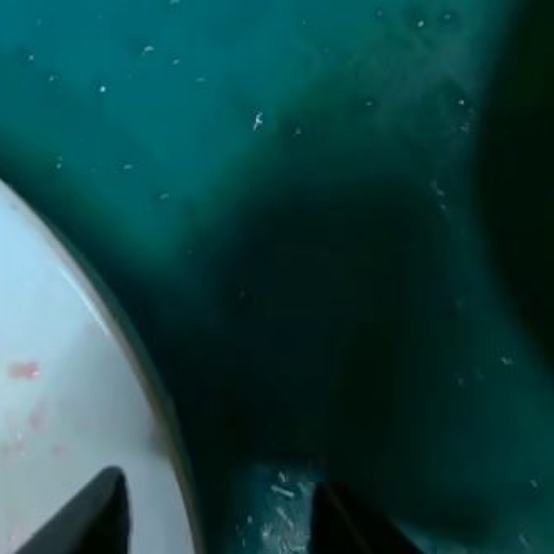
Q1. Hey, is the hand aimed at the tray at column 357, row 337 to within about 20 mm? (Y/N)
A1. N

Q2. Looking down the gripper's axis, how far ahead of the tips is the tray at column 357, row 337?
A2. 0.5 in

